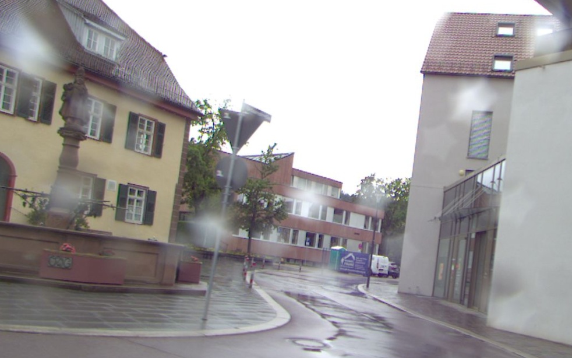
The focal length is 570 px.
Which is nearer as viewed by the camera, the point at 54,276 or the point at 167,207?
the point at 54,276

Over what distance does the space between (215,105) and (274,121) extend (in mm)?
28821

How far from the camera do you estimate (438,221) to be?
91.8 feet

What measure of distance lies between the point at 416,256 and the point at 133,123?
1453cm

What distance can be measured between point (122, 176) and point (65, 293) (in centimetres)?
1577

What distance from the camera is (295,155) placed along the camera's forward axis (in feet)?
225

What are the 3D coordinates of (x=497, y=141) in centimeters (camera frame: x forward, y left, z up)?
(2772, -1041, 176)

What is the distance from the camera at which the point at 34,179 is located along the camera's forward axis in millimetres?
23152

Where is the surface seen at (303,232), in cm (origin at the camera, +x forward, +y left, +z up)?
(6425, -206, -584)

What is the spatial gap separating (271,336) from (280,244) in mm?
52641

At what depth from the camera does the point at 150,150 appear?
27.5m

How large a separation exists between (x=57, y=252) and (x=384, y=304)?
12.1 meters

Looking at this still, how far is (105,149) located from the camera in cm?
2553

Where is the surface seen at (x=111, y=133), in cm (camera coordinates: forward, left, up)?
(2565, 728, 178)

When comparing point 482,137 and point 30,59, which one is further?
point 482,137

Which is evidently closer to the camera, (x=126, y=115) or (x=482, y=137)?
(x=126, y=115)

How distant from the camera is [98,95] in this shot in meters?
25.3

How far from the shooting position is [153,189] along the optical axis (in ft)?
90.3

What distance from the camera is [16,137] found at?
22648 mm

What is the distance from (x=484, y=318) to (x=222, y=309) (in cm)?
922

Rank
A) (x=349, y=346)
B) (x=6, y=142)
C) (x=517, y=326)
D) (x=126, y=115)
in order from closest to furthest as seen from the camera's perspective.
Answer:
(x=349, y=346) < (x=517, y=326) < (x=6, y=142) < (x=126, y=115)

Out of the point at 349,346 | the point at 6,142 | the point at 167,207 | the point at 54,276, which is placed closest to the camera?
the point at 349,346

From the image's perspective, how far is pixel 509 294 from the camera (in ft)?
49.1
